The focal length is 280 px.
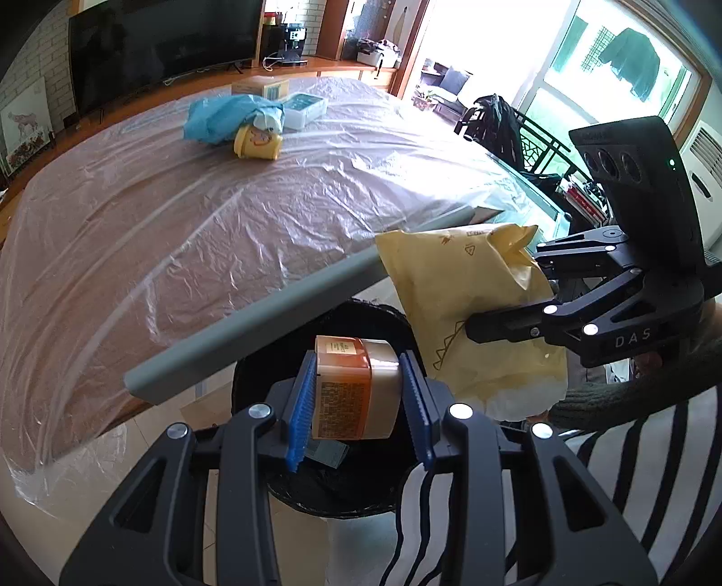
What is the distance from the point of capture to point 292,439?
0.220 feet

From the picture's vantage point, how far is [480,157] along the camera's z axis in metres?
0.35

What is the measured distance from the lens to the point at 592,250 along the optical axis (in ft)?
0.42

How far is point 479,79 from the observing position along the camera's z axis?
2018mm

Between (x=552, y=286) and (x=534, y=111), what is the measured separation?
234.2 centimetres

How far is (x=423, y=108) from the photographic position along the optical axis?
2360mm

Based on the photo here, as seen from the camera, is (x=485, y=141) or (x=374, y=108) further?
(x=485, y=141)

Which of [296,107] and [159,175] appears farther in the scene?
[296,107]

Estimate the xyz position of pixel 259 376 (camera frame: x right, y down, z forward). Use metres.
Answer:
(-0.094, 0.076, 0.246)

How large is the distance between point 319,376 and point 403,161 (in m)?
0.26

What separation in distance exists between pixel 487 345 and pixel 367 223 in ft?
0.41

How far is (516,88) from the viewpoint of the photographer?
1.50 m

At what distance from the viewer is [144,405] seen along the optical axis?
110 millimetres

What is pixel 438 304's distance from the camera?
0.470 feet

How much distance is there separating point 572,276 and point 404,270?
0.384 ft

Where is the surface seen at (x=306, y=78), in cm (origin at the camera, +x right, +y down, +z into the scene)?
(-10.1, -43.0, 41.7)

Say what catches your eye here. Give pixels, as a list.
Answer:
- black bin [384,492]

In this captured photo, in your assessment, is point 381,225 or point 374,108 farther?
point 374,108
